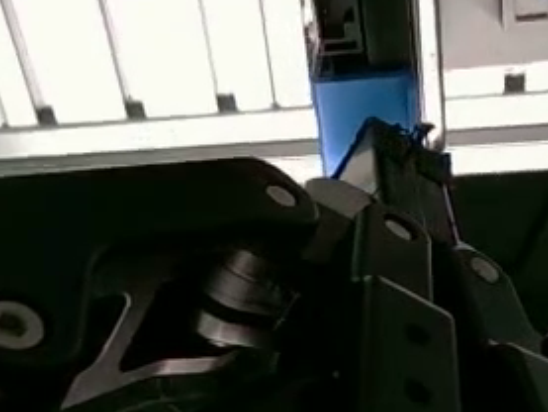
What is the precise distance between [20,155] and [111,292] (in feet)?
0.92

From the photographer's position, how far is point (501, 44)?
30.0 centimetres

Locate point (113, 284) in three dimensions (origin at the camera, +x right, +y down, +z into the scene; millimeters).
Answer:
(-19, 9, 94)

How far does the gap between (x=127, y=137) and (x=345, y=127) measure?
0.668 feet

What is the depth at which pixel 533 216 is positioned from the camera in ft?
4.13

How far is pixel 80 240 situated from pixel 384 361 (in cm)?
3.6

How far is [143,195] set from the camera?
100 millimetres

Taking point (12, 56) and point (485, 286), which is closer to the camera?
point (485, 286)

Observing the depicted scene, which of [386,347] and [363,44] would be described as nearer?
[386,347]

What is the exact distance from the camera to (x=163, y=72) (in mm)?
330

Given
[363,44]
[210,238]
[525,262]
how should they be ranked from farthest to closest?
[525,262] → [363,44] → [210,238]

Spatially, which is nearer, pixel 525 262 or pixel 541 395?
pixel 541 395

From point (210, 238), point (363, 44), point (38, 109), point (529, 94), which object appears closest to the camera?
point (210, 238)

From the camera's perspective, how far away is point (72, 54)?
1.085 feet

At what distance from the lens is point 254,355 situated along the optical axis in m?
0.11

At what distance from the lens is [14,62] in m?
0.34

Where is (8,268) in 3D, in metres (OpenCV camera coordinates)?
(-0.026, 0.006, 0.079)

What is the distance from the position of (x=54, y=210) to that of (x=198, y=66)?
0.24 meters

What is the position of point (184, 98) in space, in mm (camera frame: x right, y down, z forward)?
(-37, -45, 335)

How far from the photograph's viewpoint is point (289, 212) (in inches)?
4.37

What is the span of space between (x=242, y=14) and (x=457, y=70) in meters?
0.09

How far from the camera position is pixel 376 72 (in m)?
0.16

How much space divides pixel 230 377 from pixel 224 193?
25 millimetres
